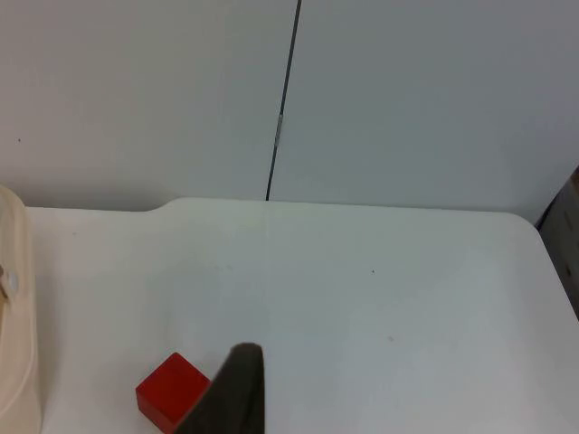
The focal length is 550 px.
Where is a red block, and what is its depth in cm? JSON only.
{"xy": [172, 390], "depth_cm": 49.5}
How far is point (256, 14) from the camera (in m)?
0.529
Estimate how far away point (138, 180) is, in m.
0.688
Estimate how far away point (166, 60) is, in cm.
56.1
